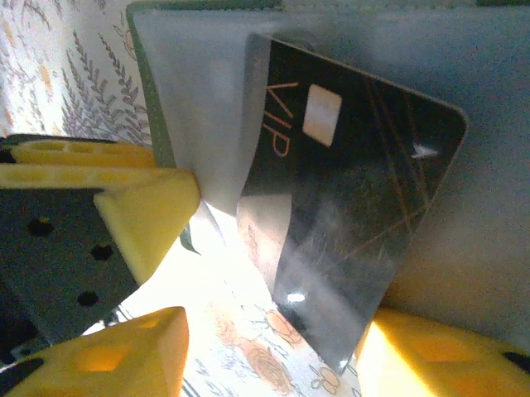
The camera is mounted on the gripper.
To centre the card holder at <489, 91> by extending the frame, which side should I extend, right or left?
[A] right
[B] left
[A] right

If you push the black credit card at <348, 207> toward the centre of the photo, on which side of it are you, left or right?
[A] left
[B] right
[B] right

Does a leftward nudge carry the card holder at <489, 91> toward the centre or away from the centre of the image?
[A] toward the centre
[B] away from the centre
[A] toward the centre

